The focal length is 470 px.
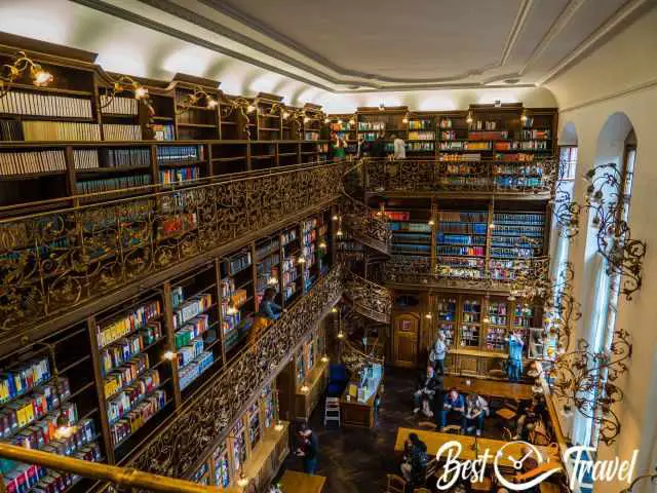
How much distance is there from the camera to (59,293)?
3.61m

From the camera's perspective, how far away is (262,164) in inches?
386

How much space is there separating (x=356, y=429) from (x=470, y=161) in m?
6.59

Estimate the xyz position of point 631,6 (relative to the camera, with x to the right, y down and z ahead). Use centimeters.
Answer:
(284, -224, 442)

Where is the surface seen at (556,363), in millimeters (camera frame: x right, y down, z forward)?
(3608, 1840, 7469)

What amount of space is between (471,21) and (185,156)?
167 inches

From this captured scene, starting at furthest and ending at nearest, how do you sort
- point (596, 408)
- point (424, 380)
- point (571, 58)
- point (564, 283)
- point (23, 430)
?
point (424, 380), point (564, 283), point (571, 58), point (596, 408), point (23, 430)

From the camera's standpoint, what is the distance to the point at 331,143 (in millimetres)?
12141

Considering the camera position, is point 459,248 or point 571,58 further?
point 459,248

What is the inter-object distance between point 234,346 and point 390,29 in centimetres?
510

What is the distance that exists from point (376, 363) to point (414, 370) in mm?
2271

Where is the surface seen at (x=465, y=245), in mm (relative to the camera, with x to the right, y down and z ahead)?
(3546, -13, 12234)

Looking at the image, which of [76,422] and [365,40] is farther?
[365,40]

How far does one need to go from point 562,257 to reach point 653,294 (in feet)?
20.9

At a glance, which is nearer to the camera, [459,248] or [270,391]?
[270,391]

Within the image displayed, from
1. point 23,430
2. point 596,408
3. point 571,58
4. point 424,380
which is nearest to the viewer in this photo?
point 23,430

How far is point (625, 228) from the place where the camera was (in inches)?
207

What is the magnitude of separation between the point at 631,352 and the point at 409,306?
7723mm

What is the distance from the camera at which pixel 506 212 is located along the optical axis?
474 inches

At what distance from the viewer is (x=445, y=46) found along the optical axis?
22.9 ft

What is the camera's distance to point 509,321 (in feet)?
39.7

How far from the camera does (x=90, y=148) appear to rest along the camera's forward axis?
5.05 m

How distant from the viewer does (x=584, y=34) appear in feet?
19.1
